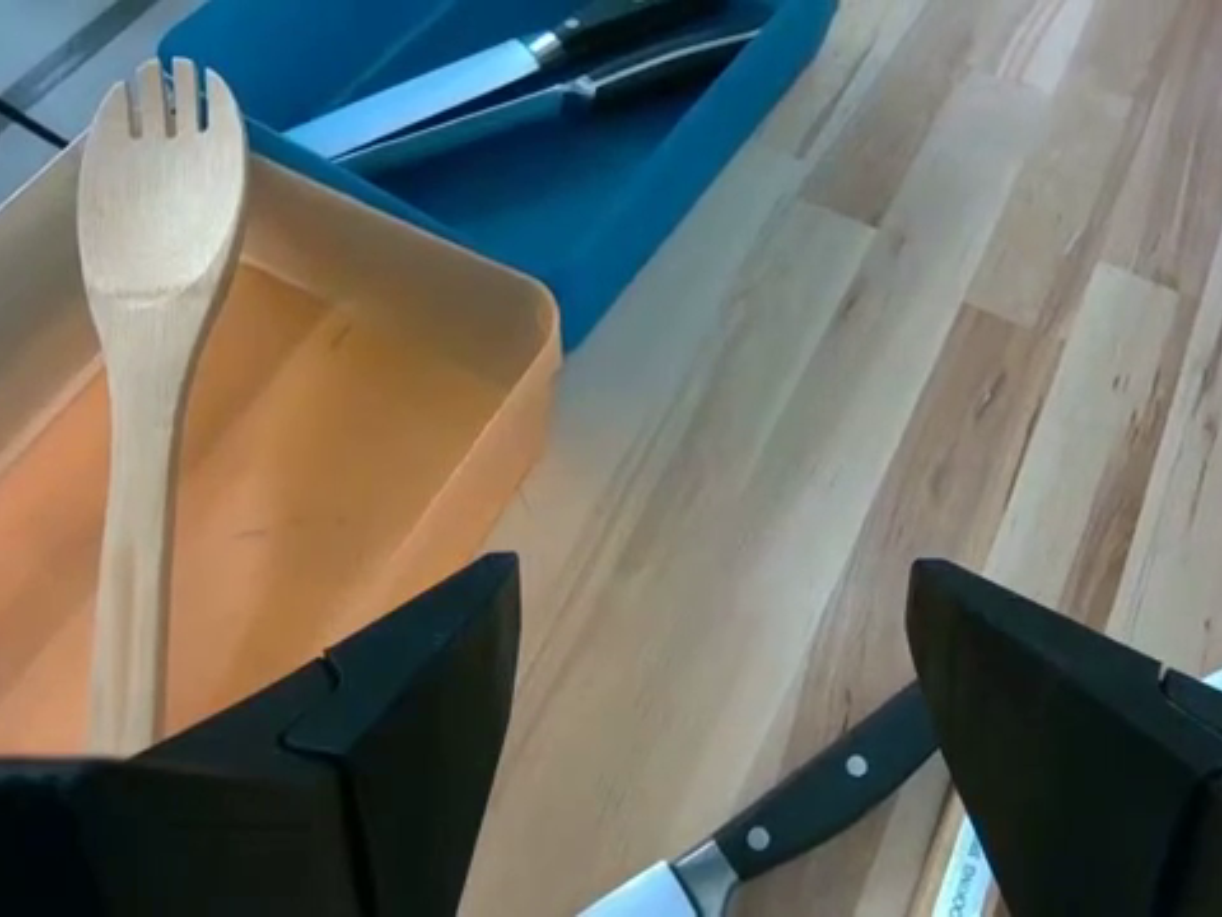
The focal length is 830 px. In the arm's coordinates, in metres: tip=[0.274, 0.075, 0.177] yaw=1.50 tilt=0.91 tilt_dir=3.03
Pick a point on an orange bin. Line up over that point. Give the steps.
Orange bin: pixel (332, 332)
Going straight down, the gripper lands at: (654, 822)
Offset right in the image: about -0.127 m
Offset up in the image: about 0.177 m
Image right, in the arm's axes = (cos(yaw), sin(yaw)) = (cos(1.50), sin(1.50)) = (0.071, 0.997)
Image up, in the arm's axes = (-sin(yaw), cos(yaw)) = (-0.997, 0.071)
Move = offset right * image right + offset up * image up = -0.127 * (0.071, 0.997) + 0.177 * (-0.997, 0.071) = (-0.185, -0.114) m
New position = tip + move = (0.274, 0.075) + (-0.185, -0.114) = (0.089, -0.039) m
Distance to move = sqrt((-0.185)^2 + (-0.114)^2) = 0.217 m
Lined up already (within 0.02 m)? 0.217 >= 0.02, so no
